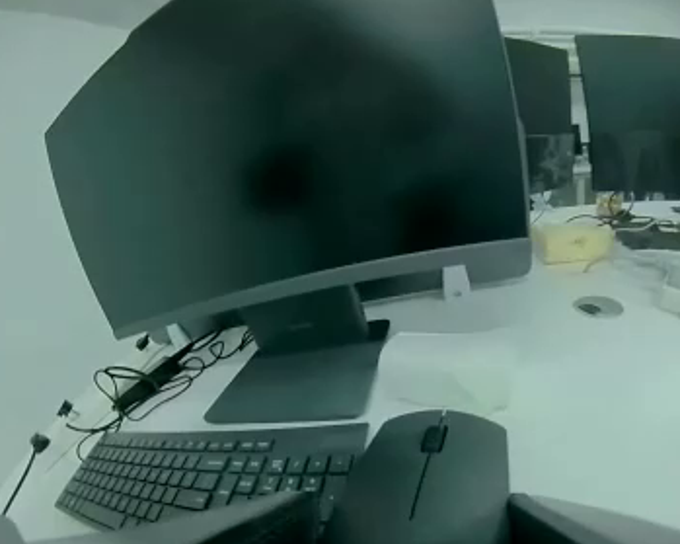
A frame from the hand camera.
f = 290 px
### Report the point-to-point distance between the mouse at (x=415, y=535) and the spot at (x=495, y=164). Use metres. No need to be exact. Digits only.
0.24

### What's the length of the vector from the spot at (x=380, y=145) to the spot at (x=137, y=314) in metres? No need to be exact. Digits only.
0.36

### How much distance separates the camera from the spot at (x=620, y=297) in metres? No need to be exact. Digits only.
0.29

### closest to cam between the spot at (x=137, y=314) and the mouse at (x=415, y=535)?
mouse at (x=415, y=535)

